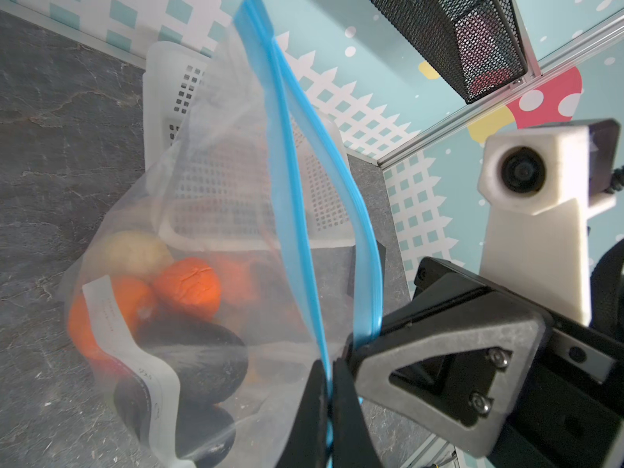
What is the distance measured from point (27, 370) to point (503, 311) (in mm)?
404

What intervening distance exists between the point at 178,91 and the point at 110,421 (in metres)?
0.399

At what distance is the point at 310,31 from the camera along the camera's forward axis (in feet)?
1.469

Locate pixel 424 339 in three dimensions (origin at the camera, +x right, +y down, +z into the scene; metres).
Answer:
(0.044, 0.038, 0.099)

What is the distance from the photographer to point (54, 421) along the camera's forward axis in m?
0.277

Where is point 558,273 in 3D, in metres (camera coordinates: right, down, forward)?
(0.113, 0.017, 0.113)

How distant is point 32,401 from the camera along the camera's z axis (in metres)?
0.272

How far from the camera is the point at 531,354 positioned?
10.6 cm

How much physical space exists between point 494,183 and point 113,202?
1.364 ft

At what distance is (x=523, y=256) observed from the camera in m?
0.125

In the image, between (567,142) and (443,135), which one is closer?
(567,142)

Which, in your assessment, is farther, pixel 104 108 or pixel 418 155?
pixel 418 155

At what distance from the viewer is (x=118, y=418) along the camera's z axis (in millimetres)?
305

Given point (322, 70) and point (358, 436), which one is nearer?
point (358, 436)

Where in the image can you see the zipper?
[286,162]

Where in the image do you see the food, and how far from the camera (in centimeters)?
(186, 288), 26.6 centimeters

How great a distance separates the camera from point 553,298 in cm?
11.8

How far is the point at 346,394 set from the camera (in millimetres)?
76

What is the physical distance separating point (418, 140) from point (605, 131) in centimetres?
75.7
